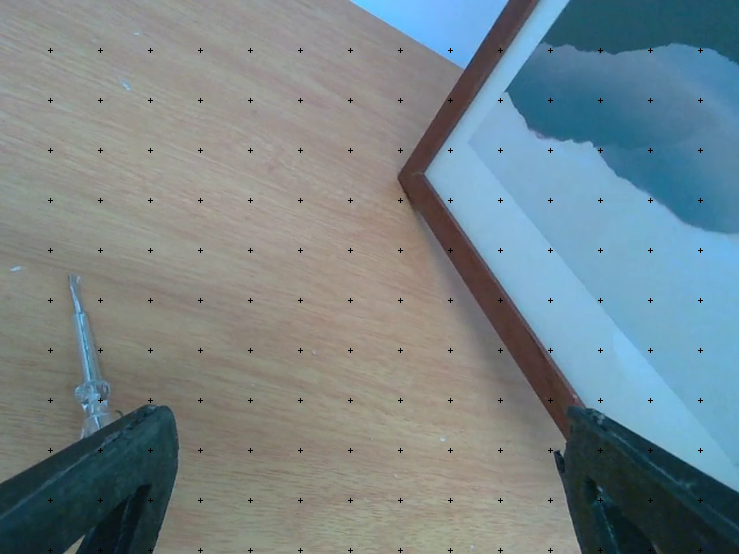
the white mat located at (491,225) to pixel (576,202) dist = 65 millimetres
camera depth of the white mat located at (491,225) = 327 millimetres
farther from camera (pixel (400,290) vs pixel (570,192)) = pixel (400,290)
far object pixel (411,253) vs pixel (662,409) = pixel (411,253)
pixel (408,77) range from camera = 506 millimetres
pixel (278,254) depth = 296 millimetres
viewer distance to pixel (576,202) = 276 millimetres
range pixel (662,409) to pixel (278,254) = 243 millimetres
